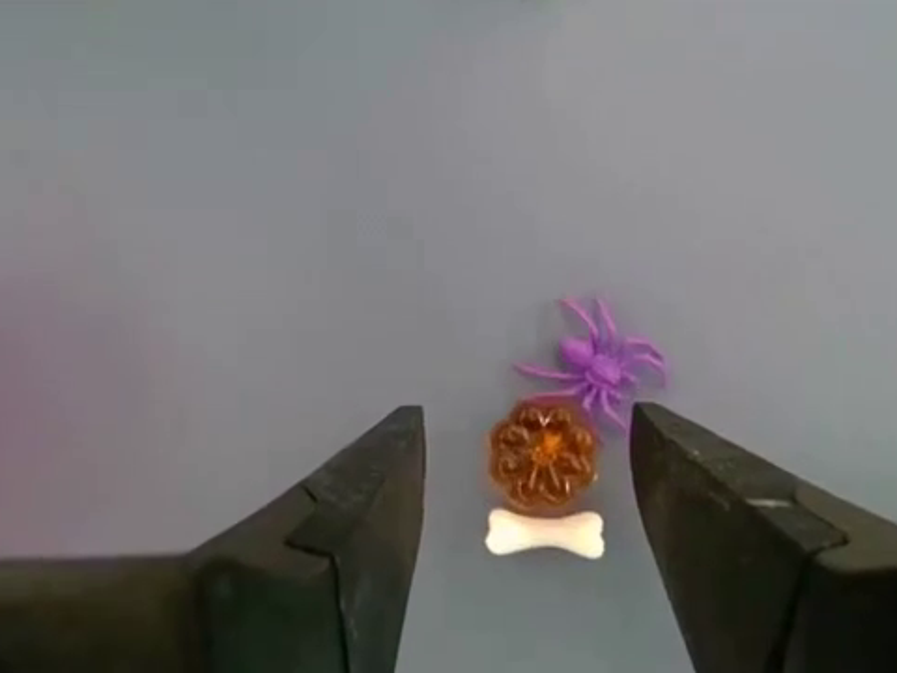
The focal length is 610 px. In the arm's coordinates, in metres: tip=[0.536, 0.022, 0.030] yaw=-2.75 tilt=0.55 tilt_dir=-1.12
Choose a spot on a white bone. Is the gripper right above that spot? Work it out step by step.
White bone: at (520, 533)
Where the gripper would land: (527, 439)
Gap right in the picture ≈ -0.002 m
Gap up in the picture ≈ -0.020 m
Picture right, in the arm's axes = (cos(yaw), sin(yaw)) = (cos(-2.75), sin(-2.75)) = (-0.924, -0.382)
Picture up, in the arm's axes = (-sin(yaw), cos(yaw)) = (0.382, -0.924)
Move = gap right * picture right + gap up * picture up = -0.002 * (-0.924, -0.382) + (-0.020) * (0.382, -0.924) = (-0.006, 0.019) m
Goal = tip + move = (0.536, 0.022) + (-0.006, 0.019) = (0.530, 0.041) m
Length of the move = sqrt((-0.006)^2 + 0.019^2) = 0.01992 m
Lined up (within 0.02 m)? 0.01992 < 0.02, so yes
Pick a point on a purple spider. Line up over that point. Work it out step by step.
Purple spider: at (602, 356)
Where the gripper would land: (527, 439)
Gap right in the picture ≈ 0.017 m
Gap up in the picture ≈ 0.019 m
Picture right, in the arm's axes = (cos(yaw), sin(yaw)) = (cos(-2.75), sin(-2.75)) = (-0.924, -0.382)
Picture up, in the arm's axes = (-sin(yaw), cos(yaw)) = (0.382, -0.924)
Move = gap right * picture right + gap up * picture up = 0.017 * (-0.924, -0.382) + 0.019 * (0.382, -0.924) = (-0.008, -0.024) m
Goal = tip + move = (0.536, 0.022) + (-0.008, -0.024) = (0.528, -0.002) m
Length of the move = sqrt((-0.008)^2 + (-0.024)^2) = 0.025 m
Lined up to begin with (within 0.02 m)? 0.025 >= 0.02, so no
